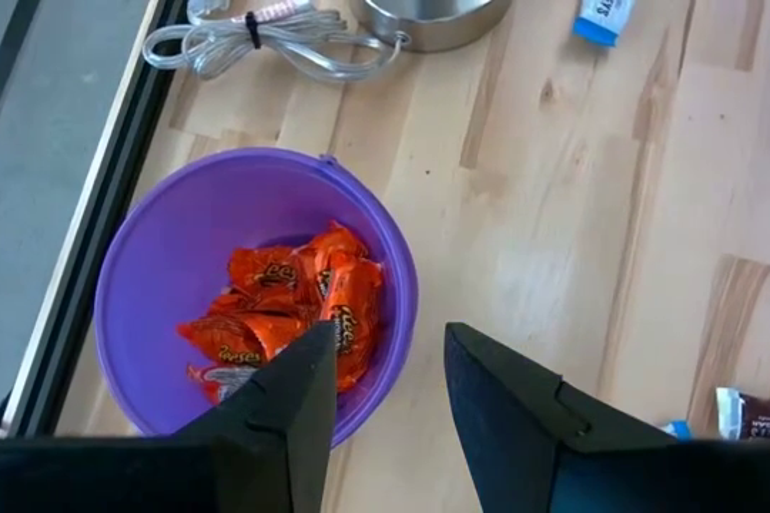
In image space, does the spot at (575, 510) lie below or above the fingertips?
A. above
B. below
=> B
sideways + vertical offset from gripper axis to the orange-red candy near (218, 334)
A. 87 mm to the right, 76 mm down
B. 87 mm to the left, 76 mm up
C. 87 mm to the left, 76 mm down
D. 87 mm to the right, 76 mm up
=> C
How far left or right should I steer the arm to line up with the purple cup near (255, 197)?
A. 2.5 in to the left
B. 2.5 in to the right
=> A
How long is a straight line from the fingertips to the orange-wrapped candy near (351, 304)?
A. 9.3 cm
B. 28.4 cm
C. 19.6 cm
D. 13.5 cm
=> D
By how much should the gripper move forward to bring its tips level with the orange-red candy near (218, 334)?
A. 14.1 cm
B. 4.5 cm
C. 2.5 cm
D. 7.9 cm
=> A
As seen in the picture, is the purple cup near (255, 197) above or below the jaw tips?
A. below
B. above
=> B
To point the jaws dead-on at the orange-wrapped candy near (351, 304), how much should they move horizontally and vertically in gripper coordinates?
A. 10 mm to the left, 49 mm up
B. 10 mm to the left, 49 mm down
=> B
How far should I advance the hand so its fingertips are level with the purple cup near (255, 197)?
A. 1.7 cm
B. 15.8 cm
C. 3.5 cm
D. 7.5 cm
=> B
